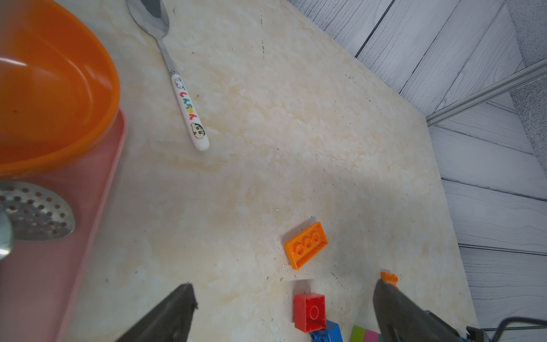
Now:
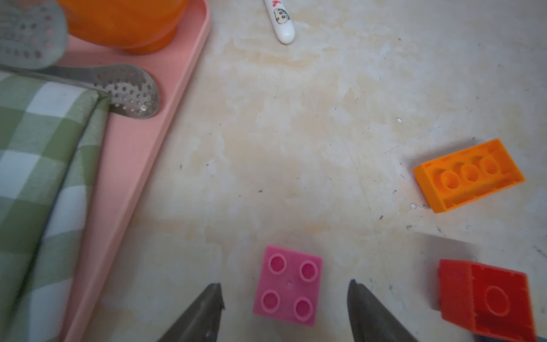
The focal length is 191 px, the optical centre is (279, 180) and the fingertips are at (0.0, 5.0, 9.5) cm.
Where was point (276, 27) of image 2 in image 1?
[194, 139]
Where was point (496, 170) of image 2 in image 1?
[318, 239]
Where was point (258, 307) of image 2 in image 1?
out of view
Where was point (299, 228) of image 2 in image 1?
[219, 302]
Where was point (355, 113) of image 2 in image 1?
[252, 207]
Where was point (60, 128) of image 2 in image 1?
out of view
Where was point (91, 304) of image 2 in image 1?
out of view
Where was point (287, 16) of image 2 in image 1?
[203, 131]
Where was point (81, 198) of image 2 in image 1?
out of view
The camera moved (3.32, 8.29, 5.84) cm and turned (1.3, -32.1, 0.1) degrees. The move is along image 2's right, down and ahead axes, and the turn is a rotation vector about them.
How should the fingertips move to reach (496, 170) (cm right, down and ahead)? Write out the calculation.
Match in image 1: (318, 239)
Lens distortion: small, but non-square pixels can throw off triangulation
Depth by eye: about 12.7 cm
Right of the camera = (x - centre x) * depth / focal length = (496 - 279) * 12.7 / 191 = 14.4 cm
Down from the camera = (y - centre y) * depth / focal length = (170 - 180) * 12.7 / 191 = -0.7 cm
Offset = (right, down, depth) - fingertips = (14.4, -0.7, 12.7) - (0.0, 5.0, 9.5) = (14.4, -5.7, 3.2) cm
Is that point where the fingertips would close? no
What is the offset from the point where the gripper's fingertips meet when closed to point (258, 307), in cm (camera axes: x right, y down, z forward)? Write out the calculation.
Match in image 1: out of view, so can't triangulate
Depth by eye: about 9.7 cm
Right of the camera: about -1.1 cm
Down from the camera: about 6.0 cm
Offset = (right, down, depth) - fingertips = (-1.1, 6.0, 9.7) - (0.0, 5.0, 9.5) = (-1.1, 1.0, 0.2) cm
Is that point where the fingertips would close? yes
